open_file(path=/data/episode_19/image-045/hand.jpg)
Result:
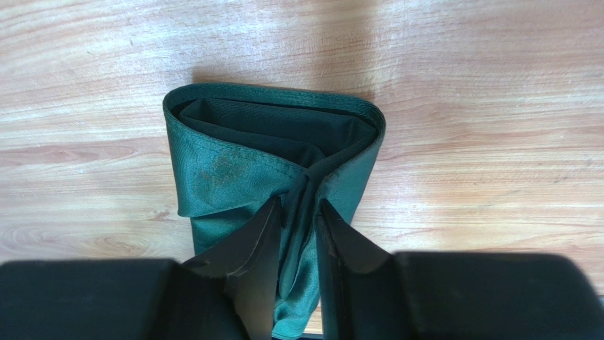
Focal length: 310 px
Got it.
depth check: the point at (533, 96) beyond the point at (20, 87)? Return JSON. {"estimate": false}
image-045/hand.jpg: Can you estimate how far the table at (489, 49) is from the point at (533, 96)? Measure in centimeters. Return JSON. {"estimate_cm": 3.1}
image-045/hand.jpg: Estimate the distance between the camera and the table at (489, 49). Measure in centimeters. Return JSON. {"estimate_cm": 11.7}
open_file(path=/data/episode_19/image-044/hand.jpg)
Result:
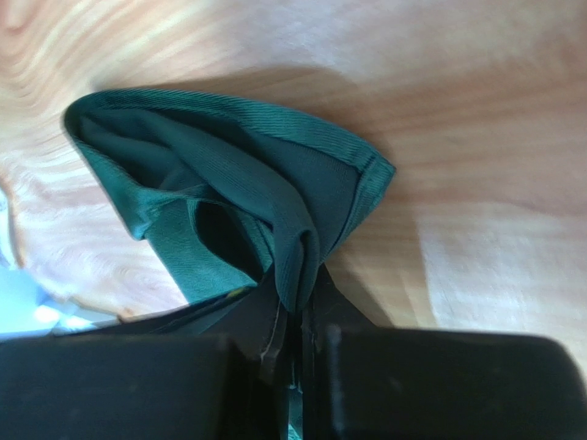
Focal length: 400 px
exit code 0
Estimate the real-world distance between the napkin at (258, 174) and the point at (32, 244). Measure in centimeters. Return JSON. {"estimate_cm": 46.4}
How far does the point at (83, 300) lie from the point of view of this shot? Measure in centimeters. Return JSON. {"estimate_cm": 53.7}
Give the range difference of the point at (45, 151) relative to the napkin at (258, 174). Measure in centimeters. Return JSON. {"estimate_cm": 12.4}
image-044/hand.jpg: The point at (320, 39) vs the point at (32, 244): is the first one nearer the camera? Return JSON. {"estimate": true}
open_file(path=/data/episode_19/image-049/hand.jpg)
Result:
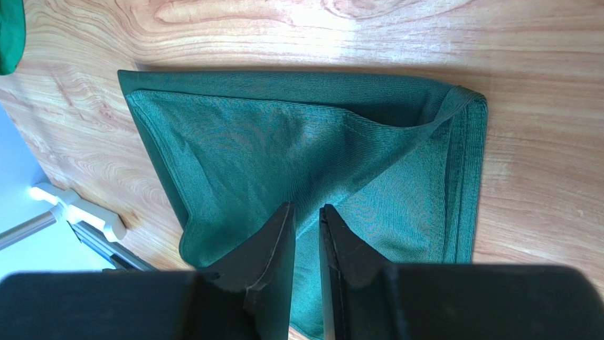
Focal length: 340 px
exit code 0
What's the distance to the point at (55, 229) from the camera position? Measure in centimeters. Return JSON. {"estimate_cm": 76.7}
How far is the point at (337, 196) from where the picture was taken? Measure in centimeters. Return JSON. {"estimate_cm": 18.4}
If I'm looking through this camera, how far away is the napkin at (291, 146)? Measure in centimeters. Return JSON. {"estimate_cm": 19.3}
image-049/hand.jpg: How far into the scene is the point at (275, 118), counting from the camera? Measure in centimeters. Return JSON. {"estimate_cm": 18.8}
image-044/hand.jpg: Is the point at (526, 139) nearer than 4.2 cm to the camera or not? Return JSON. {"estimate": false}
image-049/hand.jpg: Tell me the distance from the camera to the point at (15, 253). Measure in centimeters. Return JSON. {"estimate_cm": 71.2}
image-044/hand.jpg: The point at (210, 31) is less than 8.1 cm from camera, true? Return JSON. {"estimate": false}
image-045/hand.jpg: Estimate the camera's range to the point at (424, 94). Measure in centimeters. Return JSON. {"estimate_cm": 13.3}
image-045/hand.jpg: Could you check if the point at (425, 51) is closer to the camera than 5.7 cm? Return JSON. {"estimate": false}
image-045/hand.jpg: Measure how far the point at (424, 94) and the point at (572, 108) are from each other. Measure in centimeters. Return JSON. {"estimate_cm": 6.2}
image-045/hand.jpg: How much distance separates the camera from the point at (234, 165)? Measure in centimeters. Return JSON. {"estimate_cm": 14.6}
